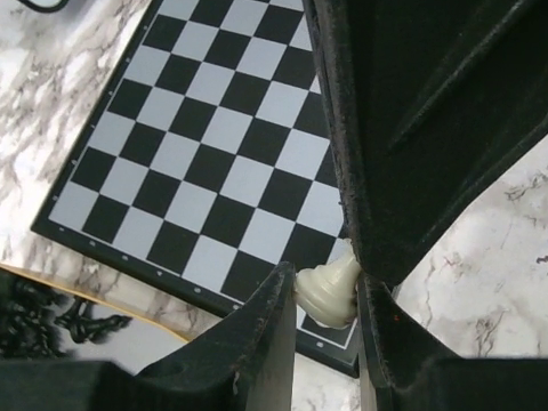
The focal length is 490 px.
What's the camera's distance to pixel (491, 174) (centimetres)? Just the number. 11
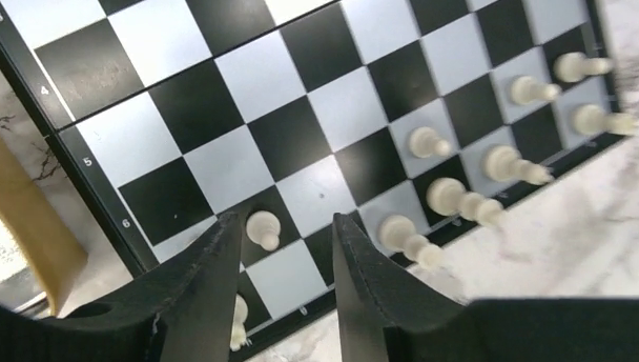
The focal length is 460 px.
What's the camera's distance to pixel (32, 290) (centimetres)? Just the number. 21
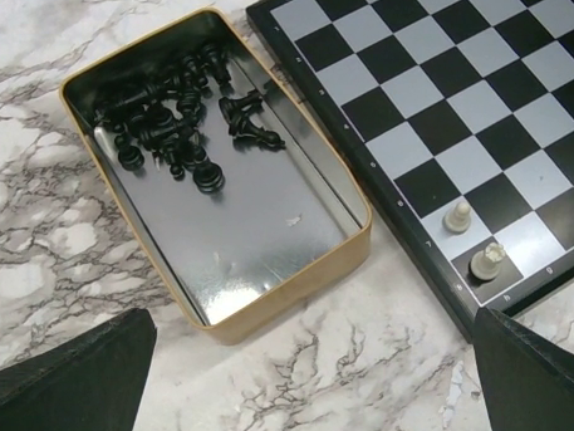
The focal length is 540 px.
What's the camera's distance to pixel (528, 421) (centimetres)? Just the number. 10
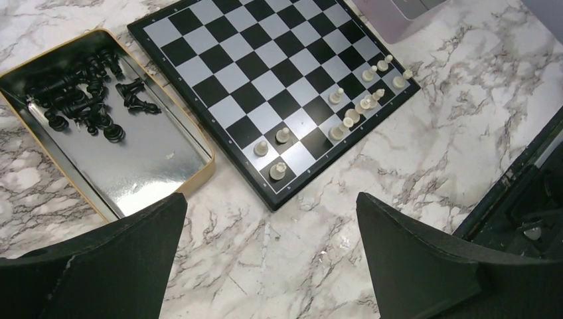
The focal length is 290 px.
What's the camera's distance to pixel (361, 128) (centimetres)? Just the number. 37
